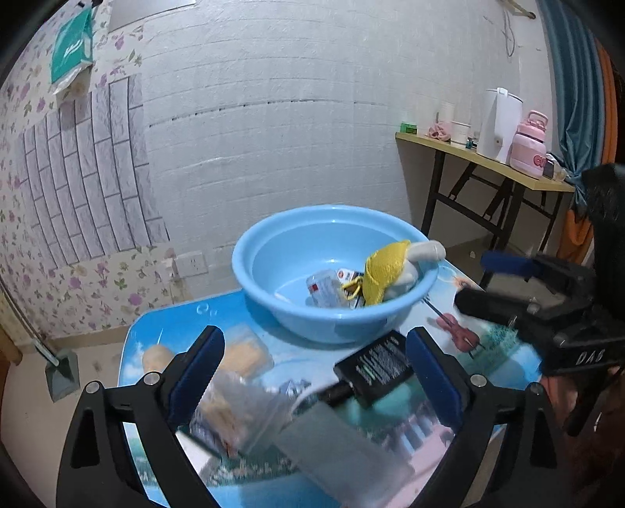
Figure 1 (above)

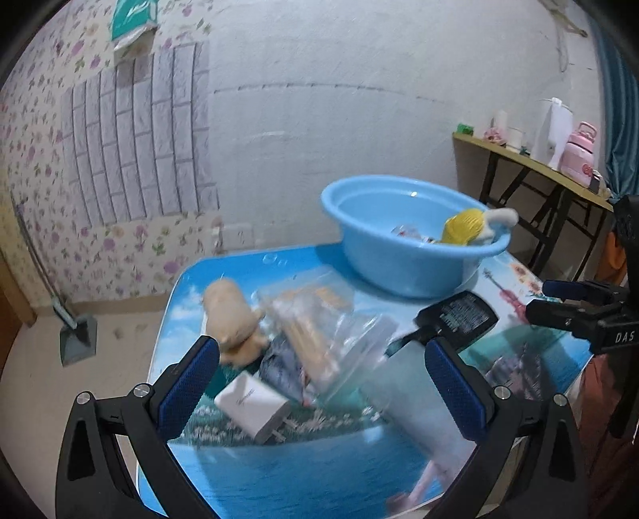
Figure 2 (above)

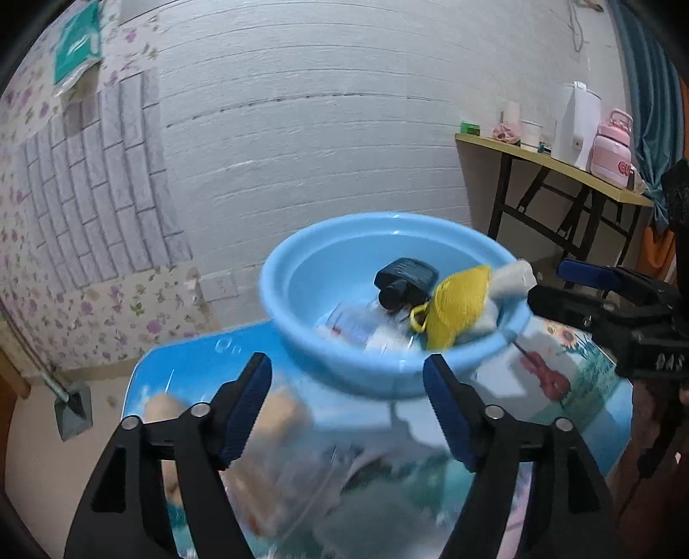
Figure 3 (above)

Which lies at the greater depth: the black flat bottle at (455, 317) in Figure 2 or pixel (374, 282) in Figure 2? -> pixel (374, 282) in Figure 2
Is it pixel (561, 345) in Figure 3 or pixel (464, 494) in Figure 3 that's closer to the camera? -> pixel (464, 494) in Figure 3
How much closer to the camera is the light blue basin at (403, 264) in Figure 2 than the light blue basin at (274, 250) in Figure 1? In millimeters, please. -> 118
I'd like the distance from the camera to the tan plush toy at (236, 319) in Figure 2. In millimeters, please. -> 165
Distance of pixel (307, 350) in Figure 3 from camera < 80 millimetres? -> No
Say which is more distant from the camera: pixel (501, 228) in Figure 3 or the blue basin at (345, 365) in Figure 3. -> pixel (501, 228) in Figure 3
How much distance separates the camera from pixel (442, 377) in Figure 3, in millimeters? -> 91
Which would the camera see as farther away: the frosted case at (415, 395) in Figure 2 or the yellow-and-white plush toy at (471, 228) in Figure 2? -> yellow-and-white plush toy
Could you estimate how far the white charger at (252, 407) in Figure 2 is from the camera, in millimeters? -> 147
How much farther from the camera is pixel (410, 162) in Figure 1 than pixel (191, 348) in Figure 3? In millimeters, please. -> 623
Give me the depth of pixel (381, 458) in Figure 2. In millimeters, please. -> 135
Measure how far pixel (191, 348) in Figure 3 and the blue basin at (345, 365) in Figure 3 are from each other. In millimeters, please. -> 232
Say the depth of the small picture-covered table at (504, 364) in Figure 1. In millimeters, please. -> 221
